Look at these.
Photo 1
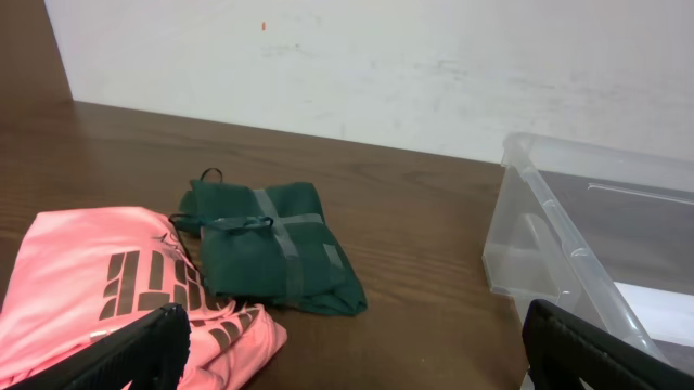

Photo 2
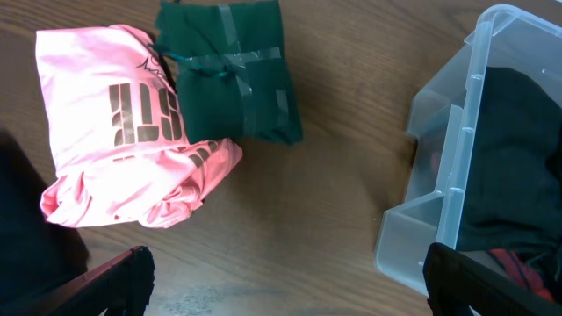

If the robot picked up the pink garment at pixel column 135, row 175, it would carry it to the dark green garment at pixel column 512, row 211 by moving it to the right in the frame.
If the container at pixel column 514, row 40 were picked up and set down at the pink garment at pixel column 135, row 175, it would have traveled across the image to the left.
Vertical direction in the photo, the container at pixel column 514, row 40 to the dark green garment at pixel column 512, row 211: down.
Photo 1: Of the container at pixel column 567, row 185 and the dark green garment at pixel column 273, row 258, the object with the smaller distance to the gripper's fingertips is the dark green garment.
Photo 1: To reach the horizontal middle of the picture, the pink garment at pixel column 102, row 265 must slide right.
